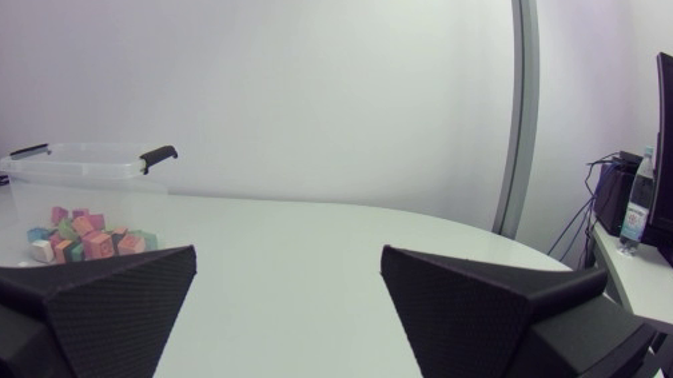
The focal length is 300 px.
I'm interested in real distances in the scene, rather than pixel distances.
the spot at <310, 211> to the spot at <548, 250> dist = 101cm.
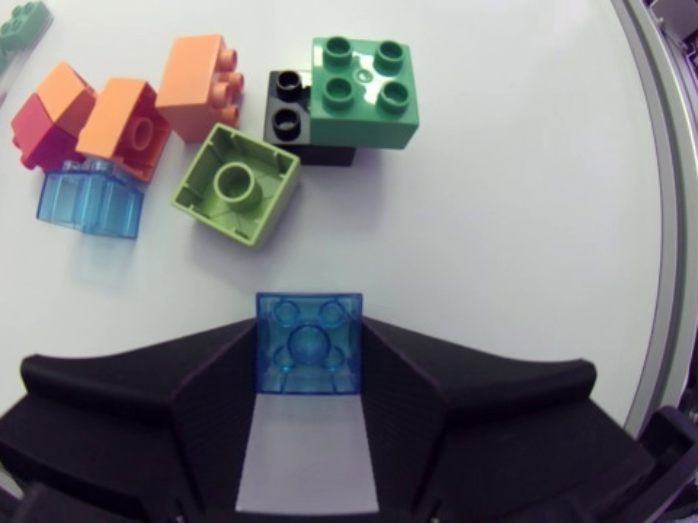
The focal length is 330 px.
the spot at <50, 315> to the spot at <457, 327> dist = 18cm.
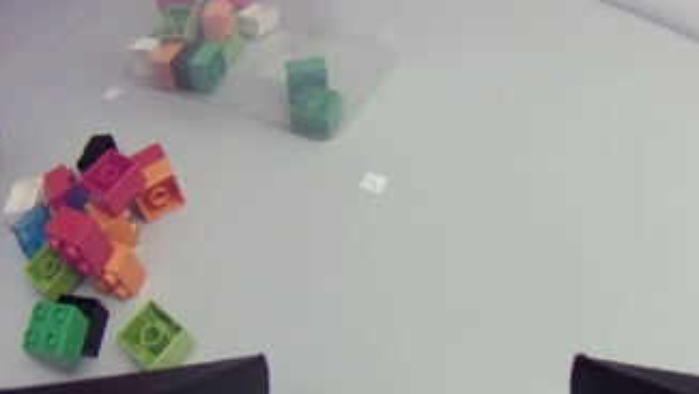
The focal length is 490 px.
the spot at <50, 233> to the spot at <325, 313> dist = 17cm.
